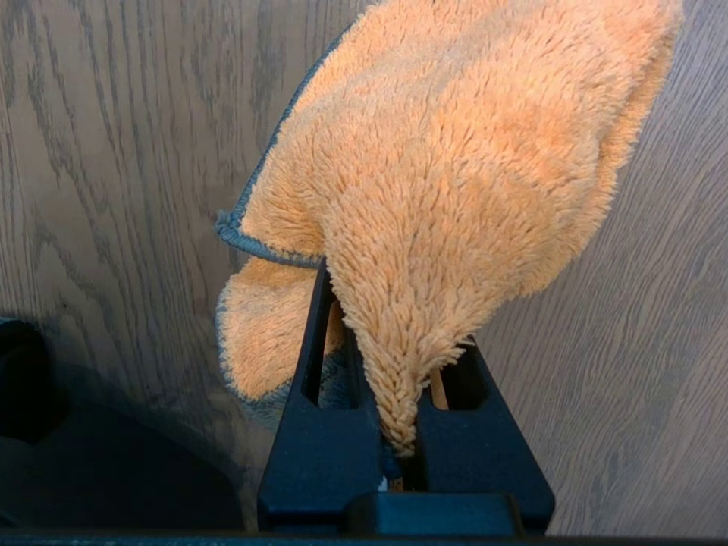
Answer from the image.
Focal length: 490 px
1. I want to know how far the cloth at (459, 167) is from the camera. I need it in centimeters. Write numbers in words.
Nine centimetres
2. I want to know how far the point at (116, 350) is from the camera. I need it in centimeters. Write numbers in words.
Forty-eight centimetres
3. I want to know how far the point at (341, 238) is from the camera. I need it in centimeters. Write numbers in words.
Nine centimetres
